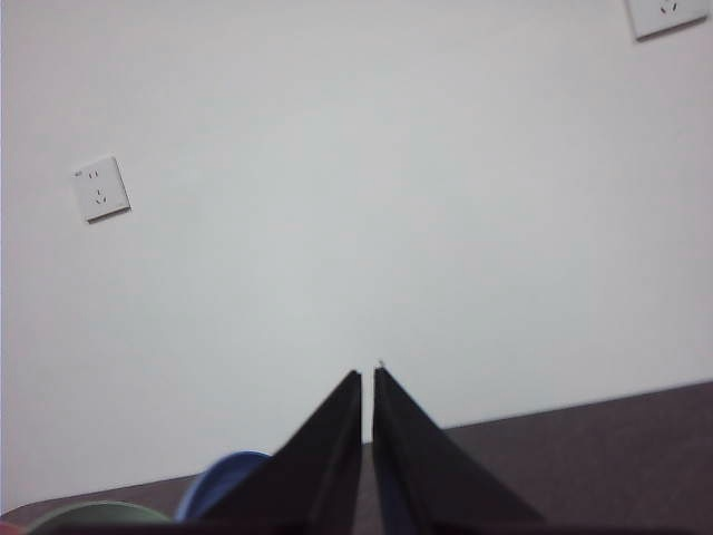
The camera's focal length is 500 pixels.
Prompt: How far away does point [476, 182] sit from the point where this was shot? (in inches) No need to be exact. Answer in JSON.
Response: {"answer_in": 29}

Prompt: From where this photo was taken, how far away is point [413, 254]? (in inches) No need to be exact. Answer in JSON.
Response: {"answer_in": 30}

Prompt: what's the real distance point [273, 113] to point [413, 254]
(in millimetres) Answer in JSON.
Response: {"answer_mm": 314}

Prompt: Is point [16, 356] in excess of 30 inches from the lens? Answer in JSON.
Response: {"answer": true}

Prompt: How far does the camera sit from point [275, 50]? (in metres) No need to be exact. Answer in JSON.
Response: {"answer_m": 0.78}

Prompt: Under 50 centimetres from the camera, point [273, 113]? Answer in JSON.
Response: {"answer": false}

